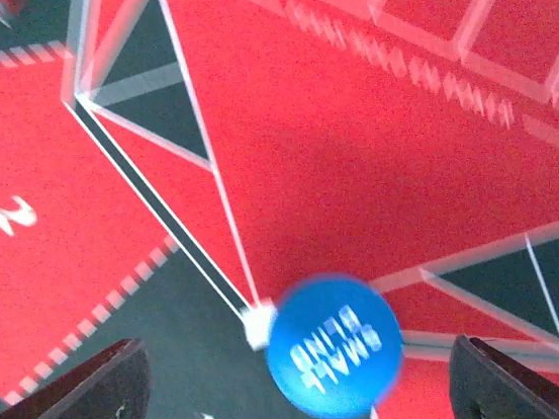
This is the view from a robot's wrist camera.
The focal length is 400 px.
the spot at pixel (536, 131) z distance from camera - 14.3 centimeters
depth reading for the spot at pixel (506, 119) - 14.4 centimeters
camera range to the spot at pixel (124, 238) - 15.1 centimeters
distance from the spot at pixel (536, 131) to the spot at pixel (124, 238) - 15.9 centimeters
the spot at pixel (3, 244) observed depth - 15.5 centimeters
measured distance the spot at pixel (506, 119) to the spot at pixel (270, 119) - 8.8 centimeters
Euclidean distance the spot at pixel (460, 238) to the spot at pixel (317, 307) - 5.8 centimeters
